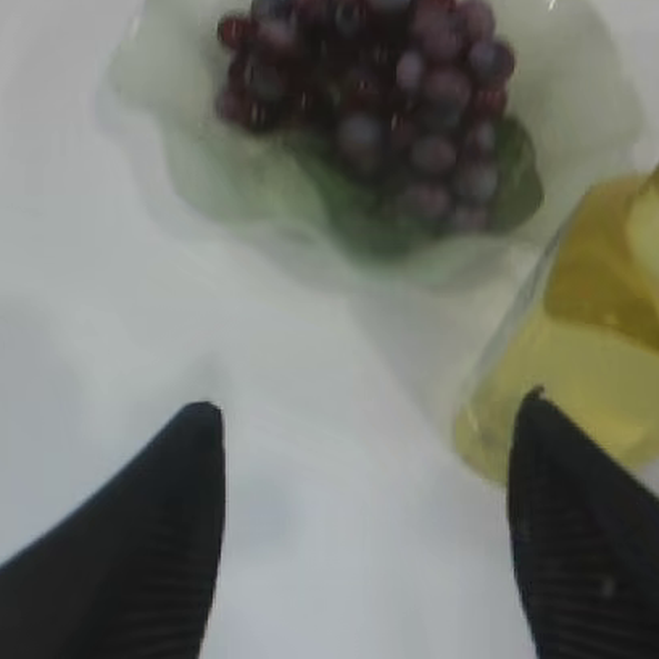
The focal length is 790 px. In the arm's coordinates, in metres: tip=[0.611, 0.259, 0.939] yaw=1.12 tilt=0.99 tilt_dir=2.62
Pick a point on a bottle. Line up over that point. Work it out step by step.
Bottle: at (643, 352)
Spot straight below the gripper: (301, 649)
Gap right in the image ≈ 0.072 m
Gap up in the image ≈ 0.046 m
Image right, in the arm's axes = (cos(yaw), sin(yaw)) = (cos(1.12), sin(1.12)) = (0.436, 0.900)
Image up, in the arm's axes = (-sin(yaw), cos(yaw)) = (-0.900, 0.436)
Move = gap right × image right + gap up × image up = 0.072 × (0.436, 0.900) + 0.046 × (-0.900, 0.436) = (-0.010, 0.085) m
Target = tip + move = (0.611, 0.259) + (-0.010, 0.085) = (0.601, 0.344) m
Distance to move = √((-0.010)² + 0.085²) = 0.086 m
Lined up before moving (within 0.02 m)? 0.086 ≥ 0.02, so no
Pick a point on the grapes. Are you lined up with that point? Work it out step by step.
Grapes: at (387, 79)
Spot straight below the gripper: (301, 649)
Gap right in the image ≈ 0.021 m
Gap up in the image ≈ 0.193 m
Image right, in the arm's axes = (cos(yaw), sin(yaw)) = (cos(1.12), sin(1.12)) = (0.436, 0.900)
Image up, in the arm's axes = (-sin(yaw), cos(yaw)) = (-0.900, 0.436)
Move = gap right × image right + gap up × image up = 0.021 × (0.436, 0.900) + 0.193 × (-0.900, 0.436) = (-0.165, 0.103) m
Target = tip + move = (0.611, 0.259) + (-0.165, 0.103) = (0.446, 0.362) m
Distance to move = √((-0.165)² + 0.103²) = 0.195 m
Lined up (within 0.02 m)? 0.195 ≥ 0.02, so no
